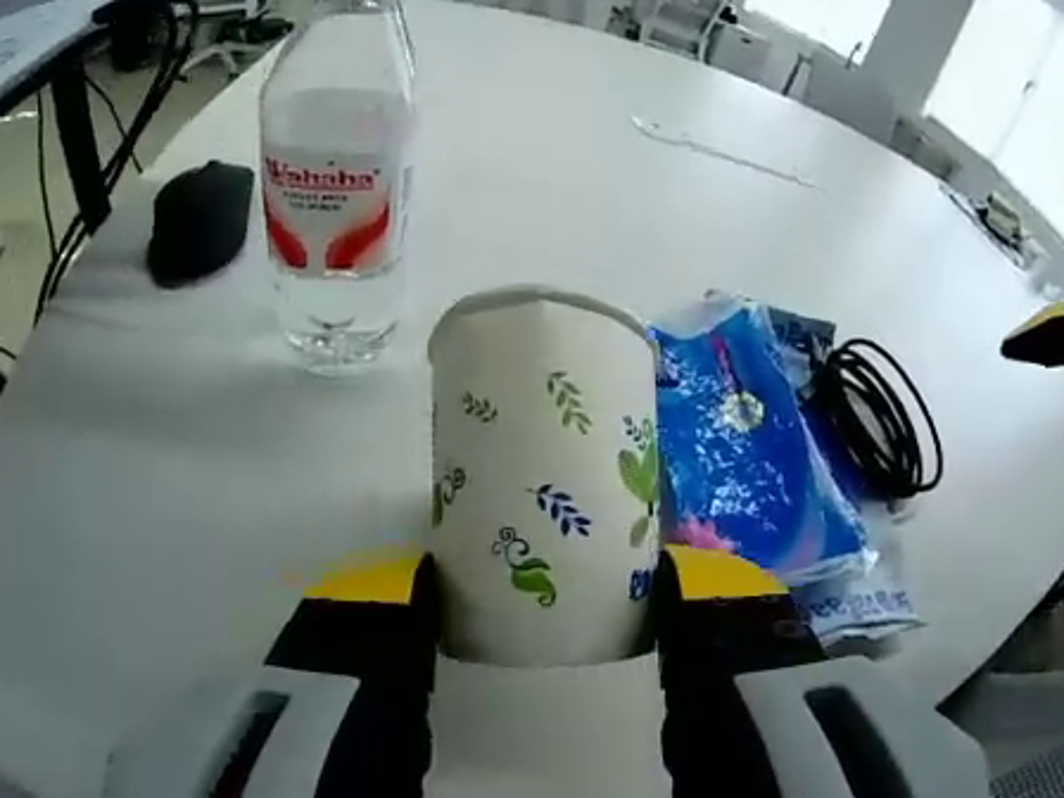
the depth move for the black mouse at [203, 210] to reach the paper cup at [545, 440], relative to the camera, is closer
In image terms, the vertical direction the paper cup at [545, 440] must move to reach the black mouse at [203, 210] is up.
To reach the black mouse at [203, 210], the paper cup at [545, 440] would have to move horizontally in the image, toward the left.
